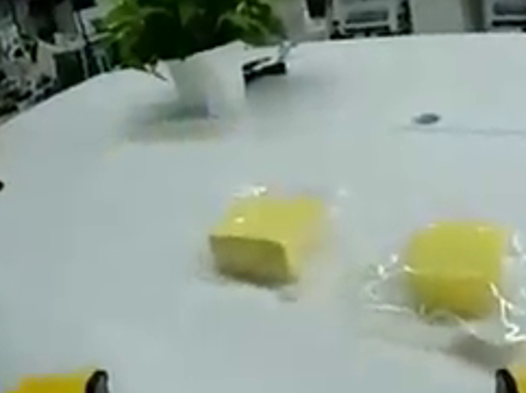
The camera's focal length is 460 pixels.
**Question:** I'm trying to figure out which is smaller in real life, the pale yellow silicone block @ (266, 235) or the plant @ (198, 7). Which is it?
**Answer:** pale yellow silicone block

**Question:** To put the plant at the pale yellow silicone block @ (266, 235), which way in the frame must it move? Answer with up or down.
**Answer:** down

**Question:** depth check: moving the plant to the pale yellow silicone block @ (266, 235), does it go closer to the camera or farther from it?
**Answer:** closer

